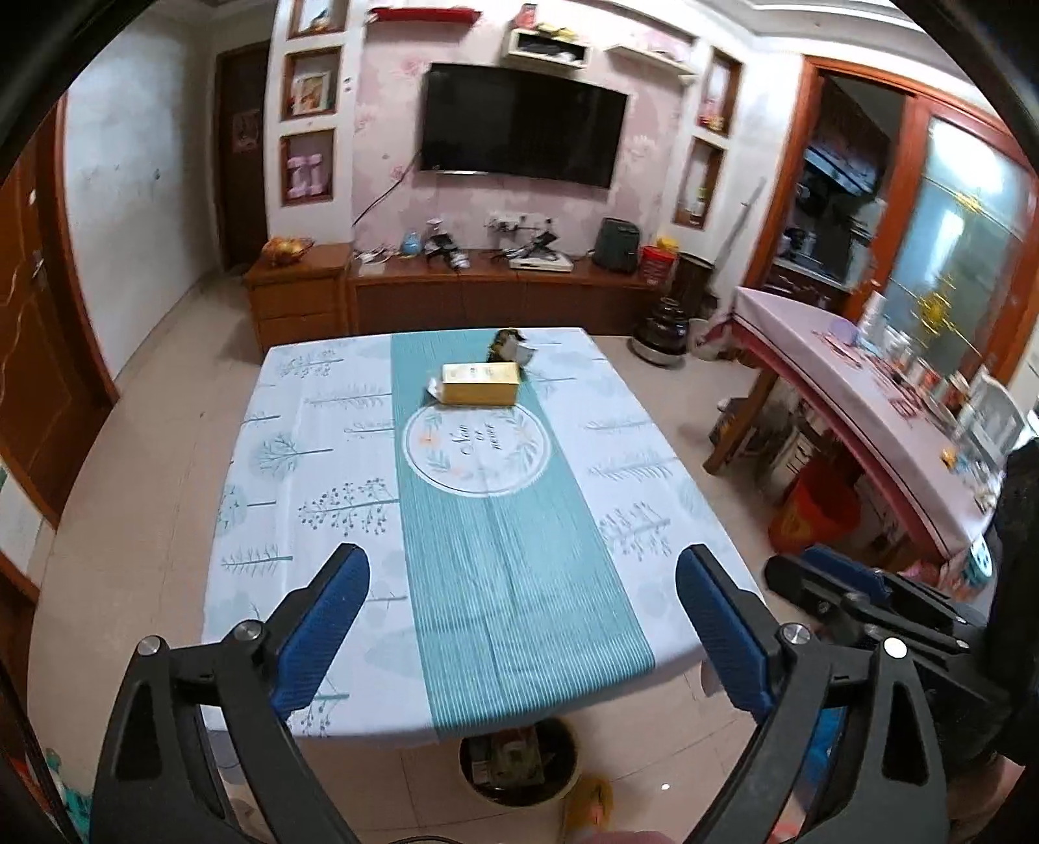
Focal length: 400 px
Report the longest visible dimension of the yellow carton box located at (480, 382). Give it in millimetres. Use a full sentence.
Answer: Measured end to end, the yellow carton box located at (480, 382) is approximately 128 mm.
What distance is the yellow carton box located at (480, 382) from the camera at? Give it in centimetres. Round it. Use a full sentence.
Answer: Seen from the camera, the yellow carton box located at (480, 382) lies at a depth of 58 cm.
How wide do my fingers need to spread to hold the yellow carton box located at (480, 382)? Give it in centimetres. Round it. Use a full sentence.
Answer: The yellow carton box located at (480, 382) measures 7 cm across.
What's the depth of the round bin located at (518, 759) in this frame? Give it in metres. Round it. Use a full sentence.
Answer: In this image, the depth of the round bin located at (518, 759) is roughly 0.63 m.
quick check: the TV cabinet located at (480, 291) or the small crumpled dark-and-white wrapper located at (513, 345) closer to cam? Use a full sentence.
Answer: Looking at the TV cabinet located at (480, 291) and the small crumpled dark-and-white wrapper located at (513, 345), the camera sits closer to the small crumpled dark-and-white wrapper.
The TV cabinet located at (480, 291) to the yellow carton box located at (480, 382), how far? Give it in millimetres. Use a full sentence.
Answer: A straight line from the TV cabinet located at (480, 291) to the yellow carton box located at (480, 382) would be 1407 mm long.
